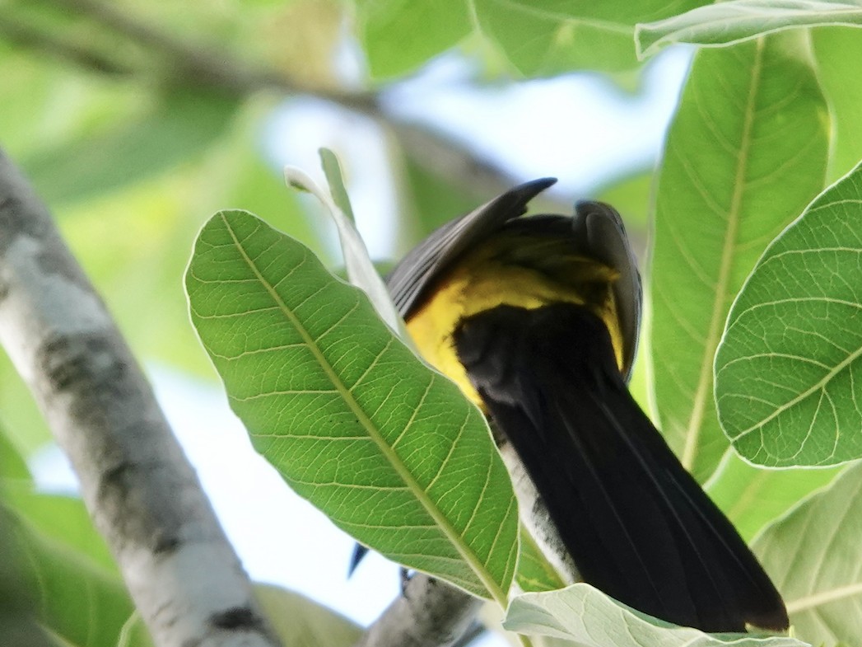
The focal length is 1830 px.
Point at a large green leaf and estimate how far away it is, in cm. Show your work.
Pixel: (725, 213)
Edges: (672, 445), (772, 39)
Span in the image = √((772 − 672)² + (445 − 39)²) = 418 px
Physical span ≈ 10.0 cm
Distance = focal length × physical span ÷ span in the image = 1830 × 10.0 ÷ 418 = 43.8 cm
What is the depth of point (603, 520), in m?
0.414
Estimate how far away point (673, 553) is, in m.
0.399
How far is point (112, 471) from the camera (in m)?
0.416
